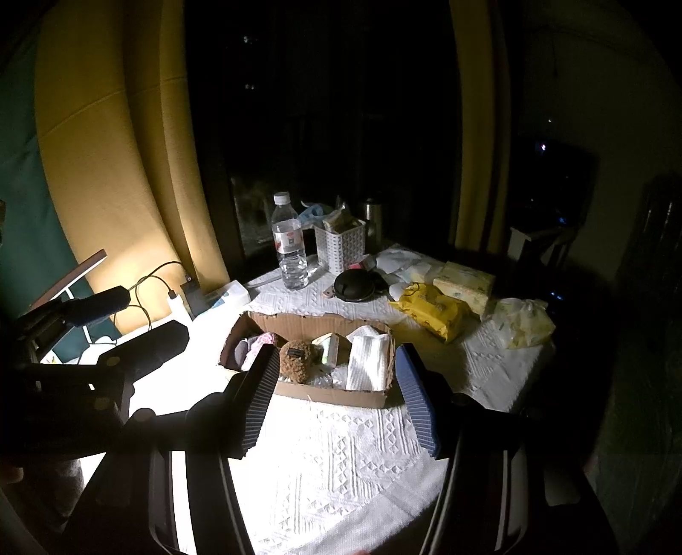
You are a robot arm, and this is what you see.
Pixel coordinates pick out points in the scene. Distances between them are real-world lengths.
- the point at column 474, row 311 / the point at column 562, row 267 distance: 1.627m.
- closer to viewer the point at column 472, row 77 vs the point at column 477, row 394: The point at column 477, row 394.
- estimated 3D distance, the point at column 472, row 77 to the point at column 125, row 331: 1.150m.
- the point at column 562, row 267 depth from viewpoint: 1.376m.
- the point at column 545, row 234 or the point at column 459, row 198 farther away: The point at column 545, row 234.
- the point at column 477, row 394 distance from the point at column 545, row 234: 1.008m.
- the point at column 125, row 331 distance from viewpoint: 0.450m.
